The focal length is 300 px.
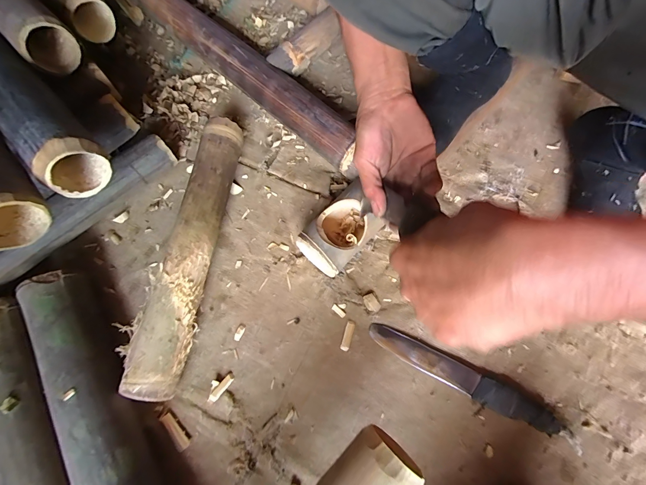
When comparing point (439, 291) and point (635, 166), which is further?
point (635, 166)

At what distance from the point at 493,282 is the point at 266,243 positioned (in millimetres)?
378

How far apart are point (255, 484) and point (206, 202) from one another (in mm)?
383

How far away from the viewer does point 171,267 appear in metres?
0.416

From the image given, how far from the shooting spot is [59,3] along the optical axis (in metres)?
0.440

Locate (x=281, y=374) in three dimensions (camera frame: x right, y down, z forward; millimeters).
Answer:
(-59, 187, 429)

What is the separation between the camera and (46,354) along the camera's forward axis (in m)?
0.371

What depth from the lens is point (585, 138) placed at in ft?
1.522

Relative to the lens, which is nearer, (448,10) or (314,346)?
(448,10)

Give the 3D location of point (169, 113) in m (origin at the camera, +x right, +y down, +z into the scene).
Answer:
(-0.281, -0.236, 0.555)

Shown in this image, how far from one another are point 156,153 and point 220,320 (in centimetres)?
28.3

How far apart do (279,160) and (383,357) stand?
0.365 metres

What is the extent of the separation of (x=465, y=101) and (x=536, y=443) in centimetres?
45.8

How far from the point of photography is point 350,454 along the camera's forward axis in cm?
28.8

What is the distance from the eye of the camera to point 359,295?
0.456 metres

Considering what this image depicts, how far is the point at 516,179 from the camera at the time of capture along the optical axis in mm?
511

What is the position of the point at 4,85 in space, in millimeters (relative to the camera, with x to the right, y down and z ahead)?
(-355, -174, 338)

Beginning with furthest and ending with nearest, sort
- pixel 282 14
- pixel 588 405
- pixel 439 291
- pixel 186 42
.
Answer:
pixel 282 14
pixel 186 42
pixel 588 405
pixel 439 291

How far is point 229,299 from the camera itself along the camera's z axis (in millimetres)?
466

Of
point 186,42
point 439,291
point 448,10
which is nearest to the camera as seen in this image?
point 439,291

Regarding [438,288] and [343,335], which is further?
[343,335]

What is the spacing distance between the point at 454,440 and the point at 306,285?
11.28 inches

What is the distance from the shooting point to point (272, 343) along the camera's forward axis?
17.48 inches
